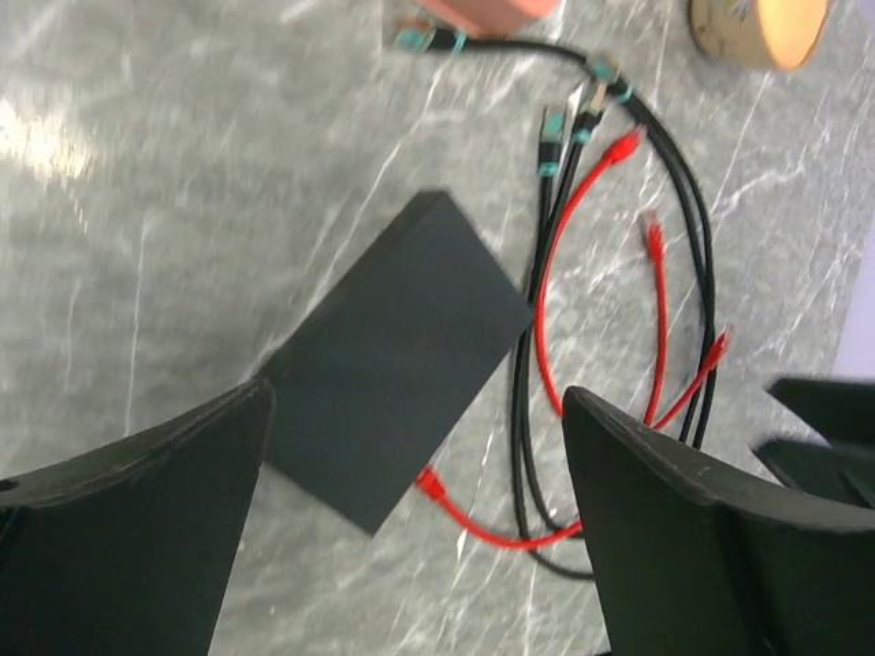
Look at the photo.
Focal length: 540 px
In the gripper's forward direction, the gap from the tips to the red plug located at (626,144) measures 10.1 inches.
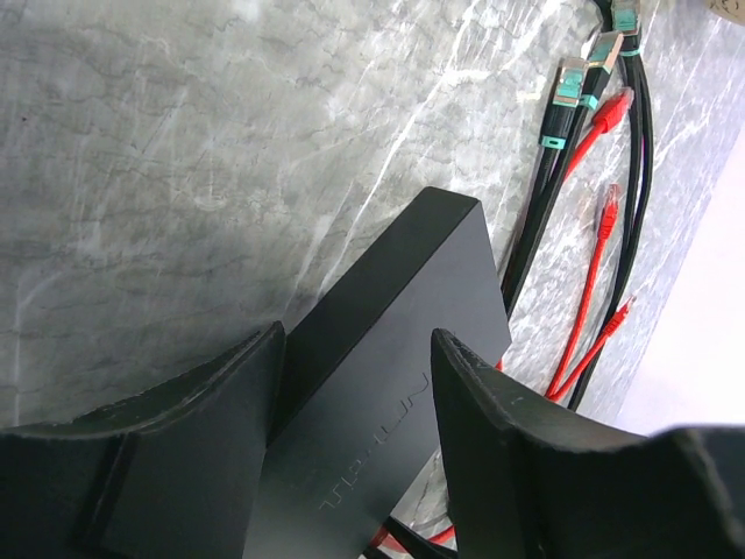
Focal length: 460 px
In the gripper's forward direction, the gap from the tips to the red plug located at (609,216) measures 6.8 inches.
